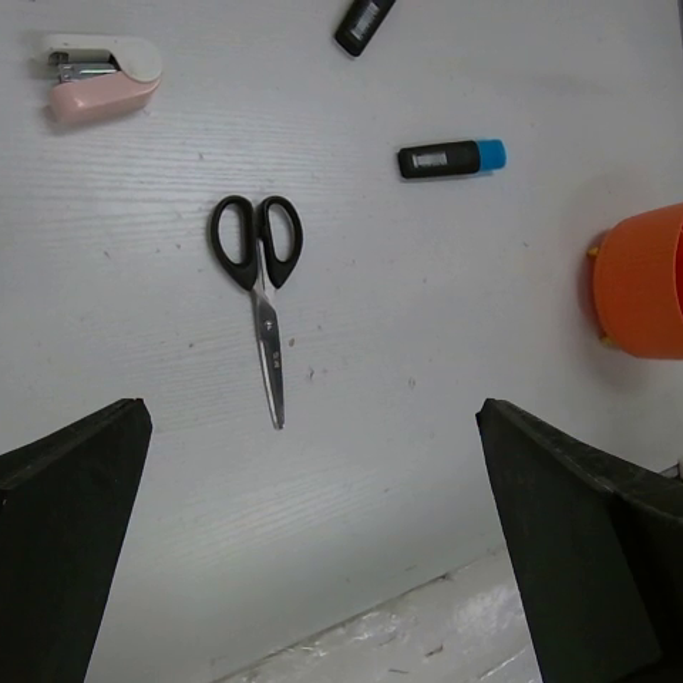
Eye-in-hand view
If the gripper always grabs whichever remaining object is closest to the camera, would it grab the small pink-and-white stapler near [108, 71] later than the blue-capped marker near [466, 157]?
No
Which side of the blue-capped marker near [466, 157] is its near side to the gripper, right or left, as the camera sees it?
Left
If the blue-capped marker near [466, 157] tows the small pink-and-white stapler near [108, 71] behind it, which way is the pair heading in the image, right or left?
Right
